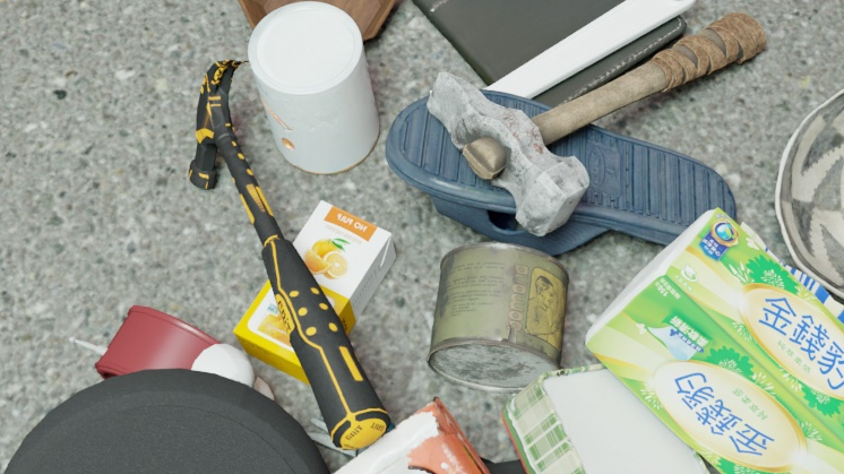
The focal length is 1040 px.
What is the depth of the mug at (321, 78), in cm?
76.5
